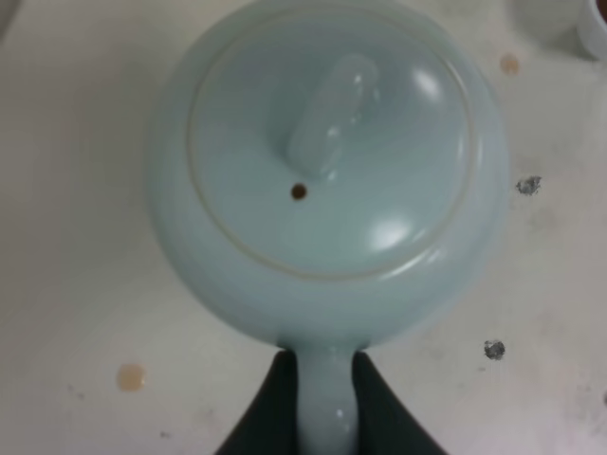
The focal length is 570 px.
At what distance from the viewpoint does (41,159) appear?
27.9 centimetres

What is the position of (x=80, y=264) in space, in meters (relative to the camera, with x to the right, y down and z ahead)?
(-0.107, 0.016, 0.273)

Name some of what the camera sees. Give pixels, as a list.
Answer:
- teapot (327, 171)

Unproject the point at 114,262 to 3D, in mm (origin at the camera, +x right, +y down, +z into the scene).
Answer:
(-92, 15, 274)

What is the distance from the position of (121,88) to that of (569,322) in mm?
244

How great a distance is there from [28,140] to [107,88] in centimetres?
4.5

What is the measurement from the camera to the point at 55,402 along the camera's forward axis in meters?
0.266

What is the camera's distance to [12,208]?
0.904 feet

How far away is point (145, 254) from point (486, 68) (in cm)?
19.2

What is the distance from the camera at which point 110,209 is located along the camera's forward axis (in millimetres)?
277

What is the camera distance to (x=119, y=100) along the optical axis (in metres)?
0.283

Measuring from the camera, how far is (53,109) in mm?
282

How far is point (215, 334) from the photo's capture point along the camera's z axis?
271 mm

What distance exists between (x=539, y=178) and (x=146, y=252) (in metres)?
0.195

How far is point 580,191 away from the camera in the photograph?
287 millimetres
